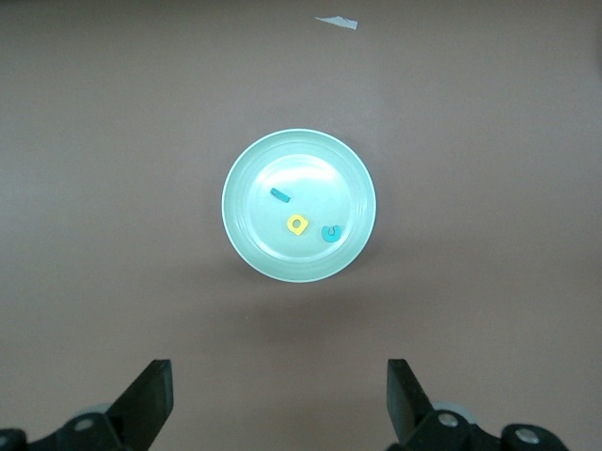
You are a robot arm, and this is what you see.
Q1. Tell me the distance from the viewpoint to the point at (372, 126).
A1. About 0.482 m.

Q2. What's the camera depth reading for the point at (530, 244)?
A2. About 0.496 m.

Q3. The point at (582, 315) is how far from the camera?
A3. About 0.505 m.

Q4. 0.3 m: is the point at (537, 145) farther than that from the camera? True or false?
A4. True.

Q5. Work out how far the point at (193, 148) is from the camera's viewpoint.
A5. About 0.486 m.

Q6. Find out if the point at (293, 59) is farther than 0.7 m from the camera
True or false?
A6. False.

